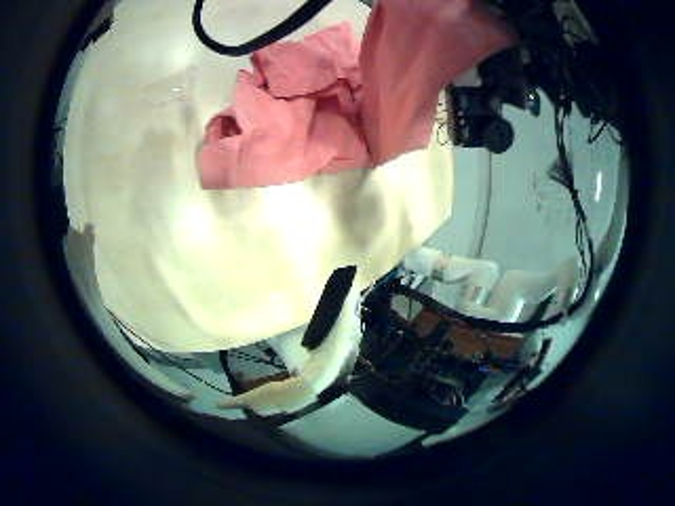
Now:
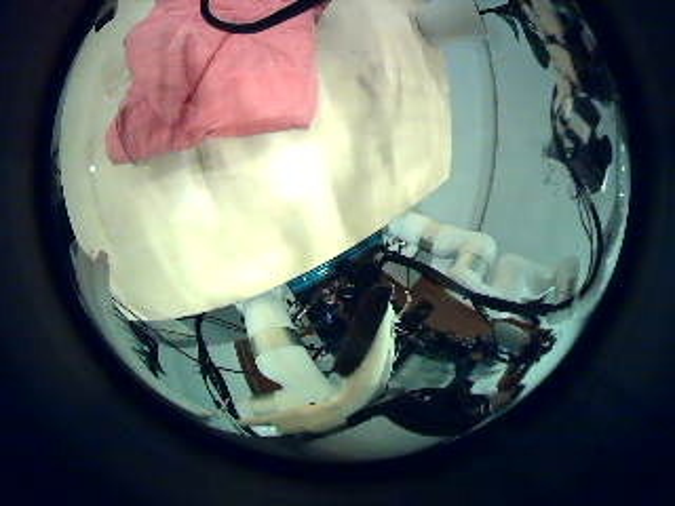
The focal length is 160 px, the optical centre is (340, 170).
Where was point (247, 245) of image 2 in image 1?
[297, 282]
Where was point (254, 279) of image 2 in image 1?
[295, 313]
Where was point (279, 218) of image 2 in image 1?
[327, 257]
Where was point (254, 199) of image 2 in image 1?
[310, 240]
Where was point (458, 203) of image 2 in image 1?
[457, 236]
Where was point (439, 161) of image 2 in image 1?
[444, 200]
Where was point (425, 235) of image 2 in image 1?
[436, 265]
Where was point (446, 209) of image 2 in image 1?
[445, 243]
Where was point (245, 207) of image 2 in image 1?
[302, 248]
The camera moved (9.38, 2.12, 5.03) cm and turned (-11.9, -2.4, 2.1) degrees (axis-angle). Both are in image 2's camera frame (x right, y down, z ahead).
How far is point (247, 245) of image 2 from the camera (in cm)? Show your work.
Same point in image 1: (297, 282)
Lens distortion: too large to triangulate
Depth by eye ~ 22.2 cm
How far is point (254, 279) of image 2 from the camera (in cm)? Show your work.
Same point in image 1: (295, 313)
Lens distortion: too large to triangulate
Depth by eye ~ 23.3 cm
